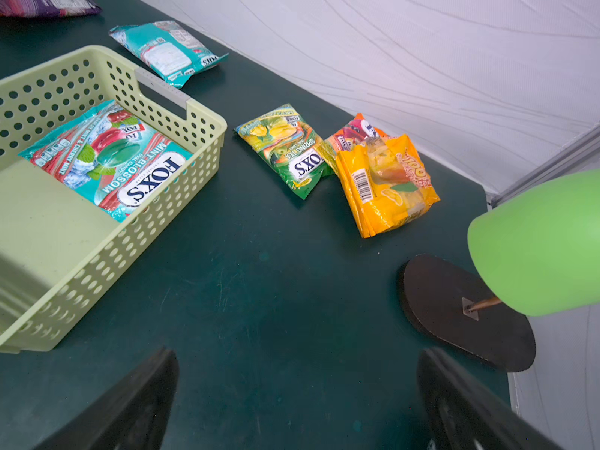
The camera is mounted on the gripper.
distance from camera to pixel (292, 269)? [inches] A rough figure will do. Estimated at 14 inches.
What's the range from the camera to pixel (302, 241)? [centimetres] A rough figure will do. Pixel (302, 241) sits about 38 centimetres away.
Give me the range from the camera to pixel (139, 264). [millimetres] Approximately 294 millimetres.
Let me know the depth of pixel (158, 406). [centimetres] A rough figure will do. 8 centimetres or so.
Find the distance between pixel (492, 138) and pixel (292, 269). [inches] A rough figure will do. I get 19 inches.
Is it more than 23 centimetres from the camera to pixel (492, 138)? yes
